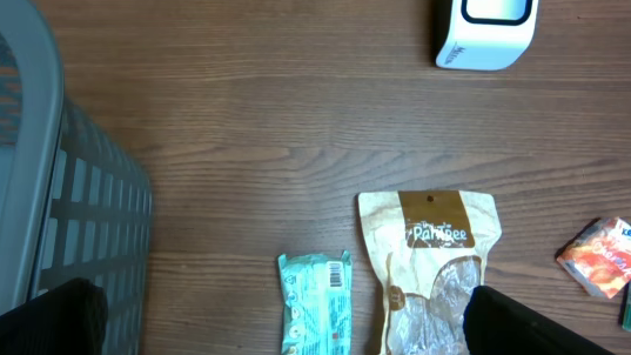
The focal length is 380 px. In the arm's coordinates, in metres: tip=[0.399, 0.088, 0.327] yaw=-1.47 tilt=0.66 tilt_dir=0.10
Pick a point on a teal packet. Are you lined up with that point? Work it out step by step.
Teal packet: pixel (316, 275)
Spot straight below the gripper: (281, 259)
Gap right in the image ~ 0.036 m
Gap up in the image ~ -0.017 m
Image right, in the arm's axes = (cos(yaw), sin(yaw)) = (cos(-1.47), sin(-1.47)) = (0.101, -0.995)
Image up, in the arm's axes = (-sin(yaw), cos(yaw)) = (0.995, 0.101)
Move = gap right * image right + gap up * image up = 0.036 * (0.101, -0.995) + (-0.017) * (0.995, 0.101) = (-0.013, -0.038) m
New position = tip + move = (0.399, 0.088) + (-0.013, -0.038) = (0.386, 0.050) m
Length of the move = sqrt((-0.013)**2 + (-0.038)**2) = 0.040 m
Lined up (within 0.02 m)? 0.040 >= 0.02, so no
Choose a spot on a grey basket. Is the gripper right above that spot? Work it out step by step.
Grey basket: pixel (28, 199)
Spot straight below the gripper: (281, 259)
Gap right in the image ~ -0.088 m
Gap up in the image ~ 0.028 m
Image right, in the arm's axes = (cos(yaw), sin(yaw)) = (cos(-1.47), sin(-1.47)) = (0.101, -0.995)
Image up, in the arm's axes = (-sin(yaw), cos(yaw)) = (0.995, 0.101)
Move = gap right * image right + gap up * image up = -0.088 * (0.101, -0.995) + 0.028 * (0.995, 0.101) = (0.019, 0.090) m
New position = tip + move = (0.399, 0.088) + (0.019, 0.090) = (0.418, 0.178) m
Length of the move = sqrt(0.019**2 + 0.090**2) = 0.092 m
Lined up (within 0.02 m)? 0.092 >= 0.02, so no
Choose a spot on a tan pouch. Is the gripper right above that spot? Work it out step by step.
Tan pouch: pixel (430, 230)
Spot straight below the gripper: (281, 259)
Gap right in the image ~ 0.152 m
Gap up in the image ~ 0.029 m
Image right, in the arm's axes = (cos(yaw), sin(yaw)) = (cos(-1.47), sin(-1.47)) = (0.101, -0.995)
Image up, in the arm's axes = (-sin(yaw), cos(yaw)) = (0.995, 0.101)
Move = gap right * image right + gap up * image up = 0.152 * (0.101, -0.995) + 0.029 * (0.995, 0.101) = (0.044, -0.148) m
New position = tip + move = (0.399, 0.088) + (0.044, -0.148) = (0.443, -0.060) m
Length of the move = sqrt(0.044**2 + (-0.148)**2) = 0.154 m
Lined up (within 0.02 m)? 0.154 >= 0.02, so no
